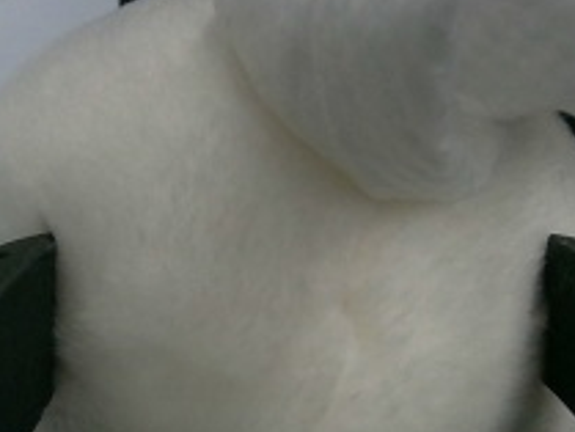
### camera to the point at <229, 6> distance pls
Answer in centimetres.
8.8 cm

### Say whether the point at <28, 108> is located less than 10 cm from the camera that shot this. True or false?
true

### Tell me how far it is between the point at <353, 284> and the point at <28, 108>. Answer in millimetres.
54 mm

